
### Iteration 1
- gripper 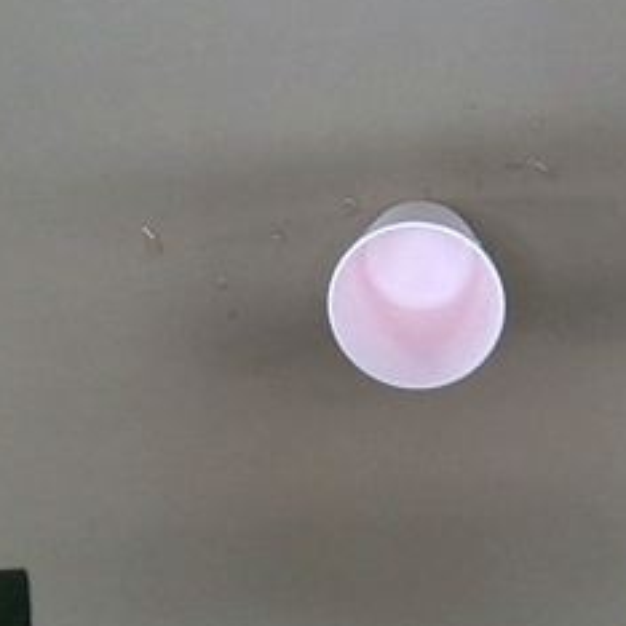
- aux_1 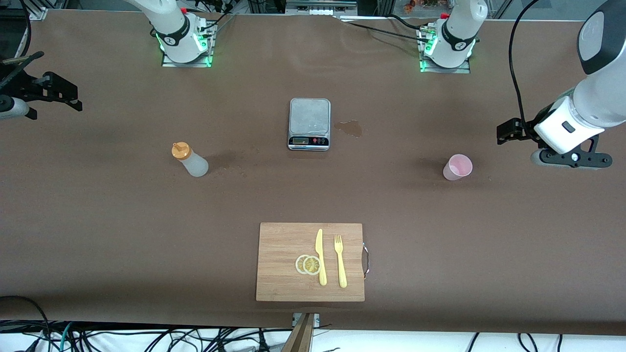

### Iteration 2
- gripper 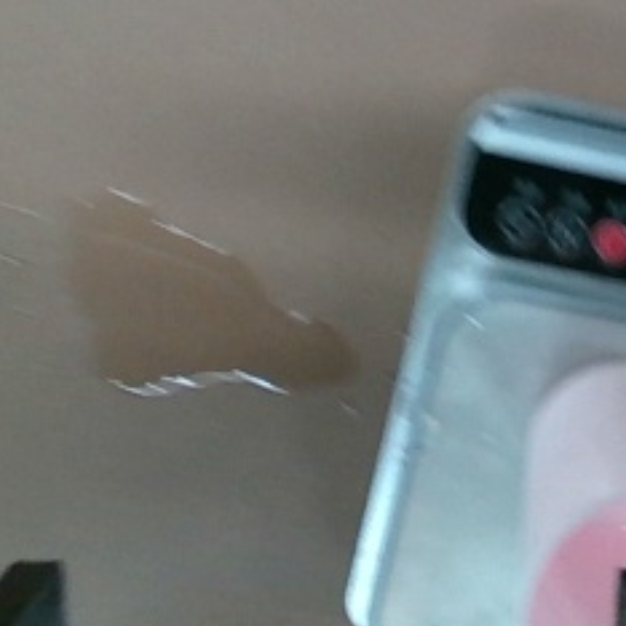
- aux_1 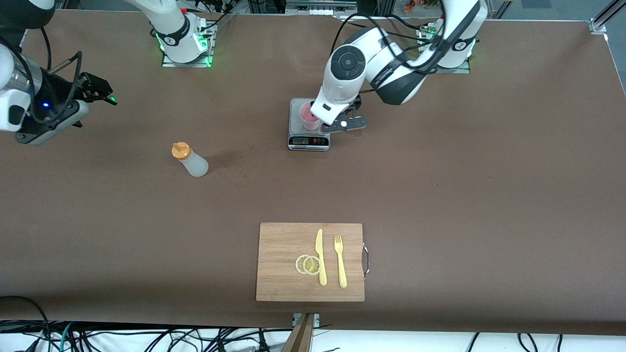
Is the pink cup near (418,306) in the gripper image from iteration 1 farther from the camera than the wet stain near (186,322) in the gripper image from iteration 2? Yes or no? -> yes
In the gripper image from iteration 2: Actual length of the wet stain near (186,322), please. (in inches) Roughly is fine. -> 3 inches
